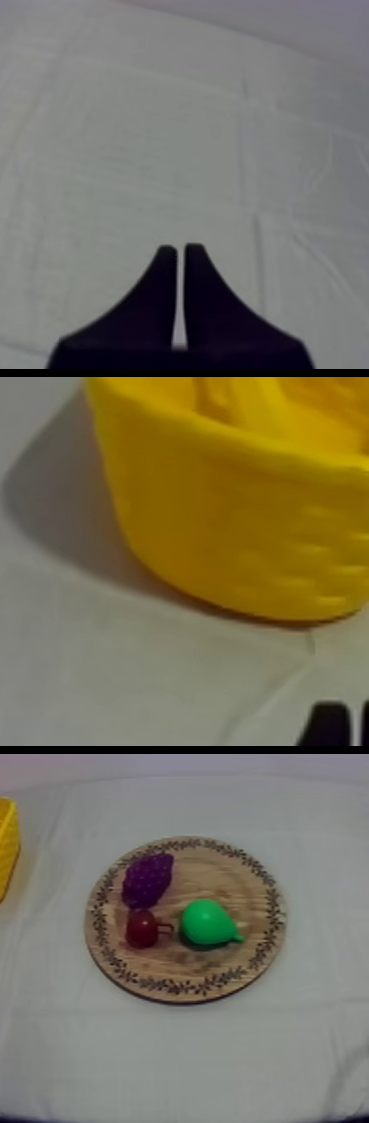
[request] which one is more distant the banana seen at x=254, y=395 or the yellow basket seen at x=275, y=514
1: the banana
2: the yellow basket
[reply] 1: the banana
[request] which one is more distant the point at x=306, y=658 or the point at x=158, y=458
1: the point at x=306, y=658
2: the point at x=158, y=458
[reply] 1: the point at x=306, y=658
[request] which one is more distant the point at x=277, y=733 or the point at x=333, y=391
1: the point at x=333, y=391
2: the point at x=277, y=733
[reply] 1: the point at x=333, y=391
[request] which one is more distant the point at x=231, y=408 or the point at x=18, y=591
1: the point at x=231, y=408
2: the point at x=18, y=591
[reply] 1: the point at x=231, y=408
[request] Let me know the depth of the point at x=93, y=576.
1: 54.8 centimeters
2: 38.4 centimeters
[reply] 2: 38.4 centimeters
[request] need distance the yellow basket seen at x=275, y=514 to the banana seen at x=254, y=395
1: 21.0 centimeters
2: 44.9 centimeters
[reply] 1: 21.0 centimeters
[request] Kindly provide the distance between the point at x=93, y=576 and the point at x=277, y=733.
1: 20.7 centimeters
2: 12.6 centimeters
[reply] 2: 12.6 centimeters
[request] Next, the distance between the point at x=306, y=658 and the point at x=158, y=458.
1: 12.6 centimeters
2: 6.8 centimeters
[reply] 1: 12.6 centimeters
